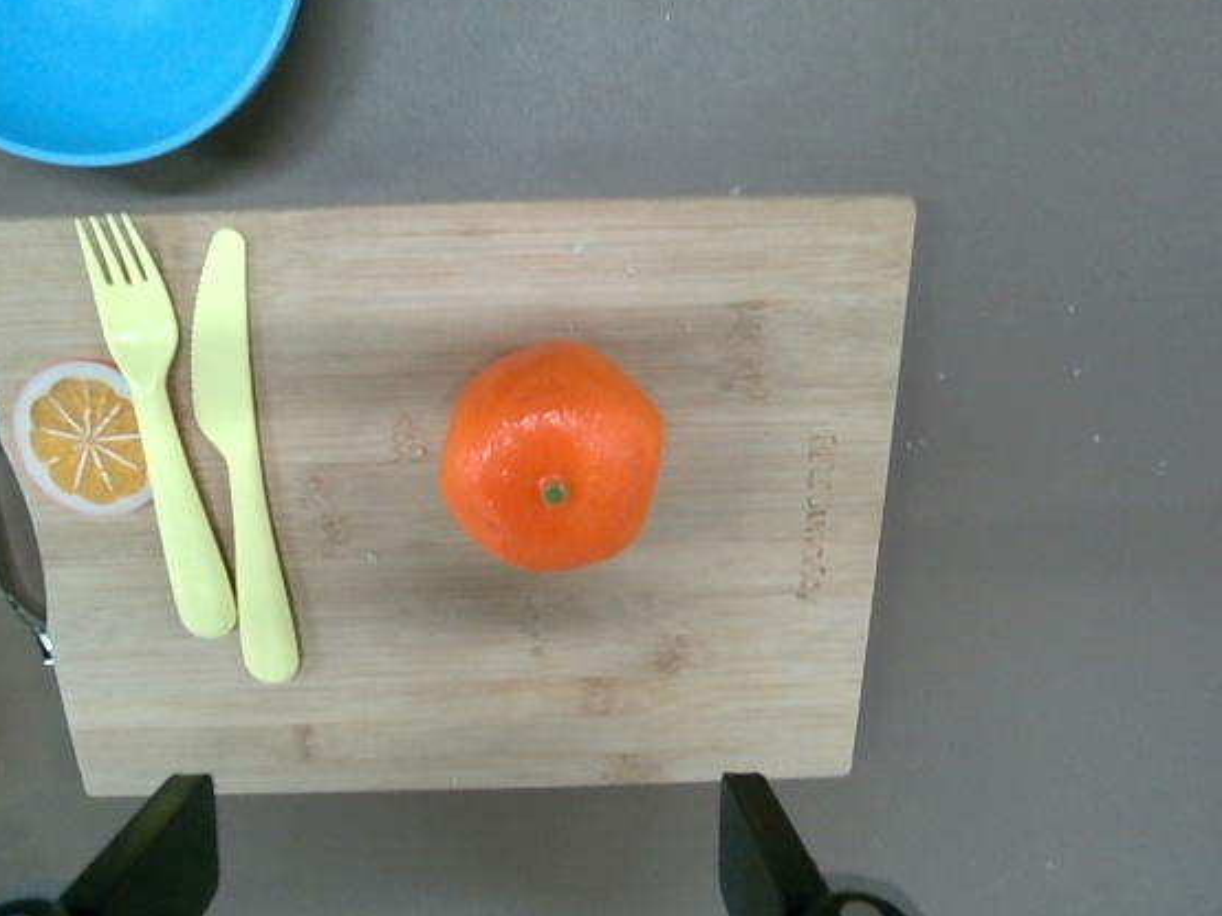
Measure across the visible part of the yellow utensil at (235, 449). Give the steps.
Real size ≈ 16.8 cm
Opposite edges: (209, 244), (266, 681)
Size in pixels = √((266 - 209)² + (681 - 244)²) = 441 px
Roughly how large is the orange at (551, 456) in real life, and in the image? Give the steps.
Real size ≈ 7.5 cm
Opposite edges: (524, 568), (580, 343)
Size in pixels = √((580 - 524)² + (568 - 343)²) = 232 px
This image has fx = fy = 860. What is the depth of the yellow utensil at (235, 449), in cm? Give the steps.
Distance from the camera = focal length × real size / size in pixels = 860 × 16.8 / 441 = 32.8 cm
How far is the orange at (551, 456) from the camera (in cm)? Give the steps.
Distance from the camera = focal length × real size / size in pixels = 860 × 7.5 / 232 = 27.8 cm
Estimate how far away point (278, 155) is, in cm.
29.5
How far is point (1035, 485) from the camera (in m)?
0.34
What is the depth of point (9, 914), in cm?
10.4
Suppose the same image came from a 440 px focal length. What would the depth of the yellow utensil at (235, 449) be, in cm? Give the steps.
Distance from the camera = focal length × real size / size in pixels = 440 × 16.8 / 441 = 16.8 cm
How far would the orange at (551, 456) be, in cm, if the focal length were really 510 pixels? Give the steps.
Distance from the camera = focal length × real size / size in pixels = 510 × 7.5 / 232 = 16.5 cm
